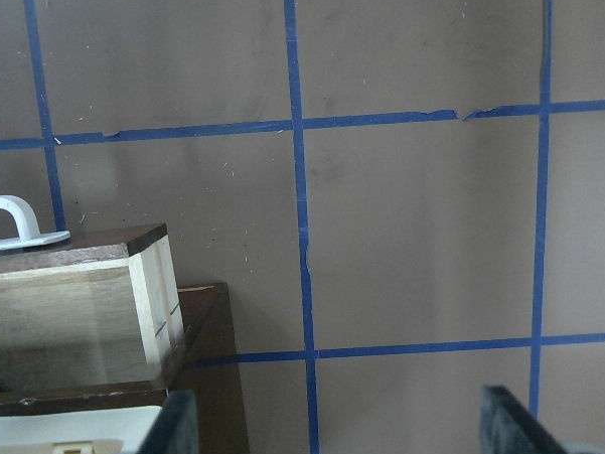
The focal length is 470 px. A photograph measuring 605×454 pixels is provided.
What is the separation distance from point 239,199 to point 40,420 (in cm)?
25.2

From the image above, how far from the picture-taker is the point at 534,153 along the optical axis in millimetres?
455

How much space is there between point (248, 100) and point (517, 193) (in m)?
0.279

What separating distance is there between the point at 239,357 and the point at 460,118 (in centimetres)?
32.9

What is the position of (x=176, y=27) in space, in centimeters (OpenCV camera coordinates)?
(-11.7, -18.5, 43.3)

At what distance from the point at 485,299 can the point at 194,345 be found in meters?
0.301

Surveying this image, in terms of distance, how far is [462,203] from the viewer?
1.521ft

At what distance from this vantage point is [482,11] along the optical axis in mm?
431

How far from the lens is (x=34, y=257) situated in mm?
314

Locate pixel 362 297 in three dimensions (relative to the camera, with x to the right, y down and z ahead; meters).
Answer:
(0.062, 0.072, 0.481)

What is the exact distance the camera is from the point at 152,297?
0.304 metres

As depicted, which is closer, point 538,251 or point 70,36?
point 70,36

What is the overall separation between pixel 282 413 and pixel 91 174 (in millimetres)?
317

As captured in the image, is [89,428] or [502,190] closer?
[89,428]

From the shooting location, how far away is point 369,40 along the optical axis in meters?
0.436

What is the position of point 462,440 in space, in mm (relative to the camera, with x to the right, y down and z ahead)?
(175, 234, 511)

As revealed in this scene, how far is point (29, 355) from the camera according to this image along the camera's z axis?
14.08 inches

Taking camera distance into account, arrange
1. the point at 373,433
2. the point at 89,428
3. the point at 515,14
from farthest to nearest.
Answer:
the point at 373,433
the point at 515,14
the point at 89,428

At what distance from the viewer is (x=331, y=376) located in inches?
19.56

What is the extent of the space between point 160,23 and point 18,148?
0.185 m

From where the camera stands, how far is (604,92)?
44.4 centimetres

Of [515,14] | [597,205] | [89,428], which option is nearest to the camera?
[89,428]

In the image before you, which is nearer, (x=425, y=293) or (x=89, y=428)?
(x=89, y=428)
